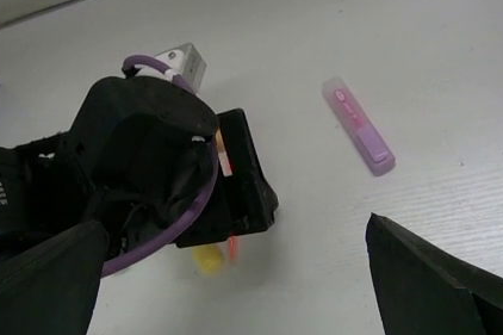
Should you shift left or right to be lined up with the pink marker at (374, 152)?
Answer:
right
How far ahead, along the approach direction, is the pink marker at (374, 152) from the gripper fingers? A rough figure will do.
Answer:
approximately 21 cm
